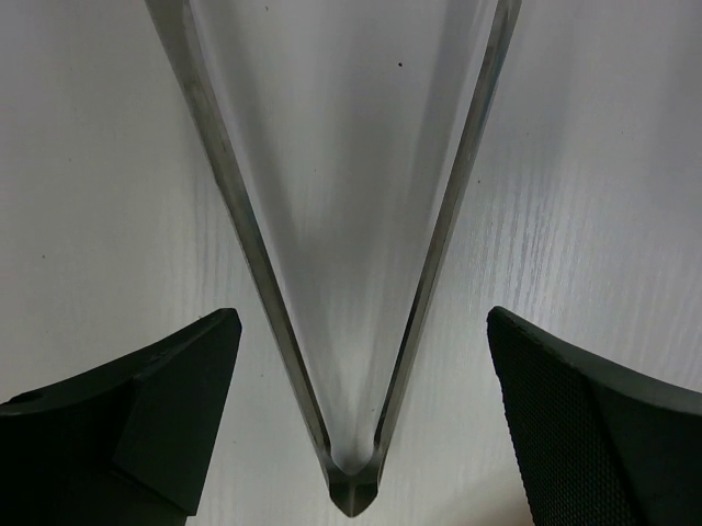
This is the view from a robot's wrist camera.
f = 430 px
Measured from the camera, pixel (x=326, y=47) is 0.160 metres away.
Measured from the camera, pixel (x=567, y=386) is 0.091 metres away.
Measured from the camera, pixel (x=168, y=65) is 0.164 metres away.
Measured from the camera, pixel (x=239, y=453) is 0.212 metres away.
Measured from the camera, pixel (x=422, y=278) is 0.184 metres away.
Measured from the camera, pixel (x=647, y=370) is 0.194 metres away.
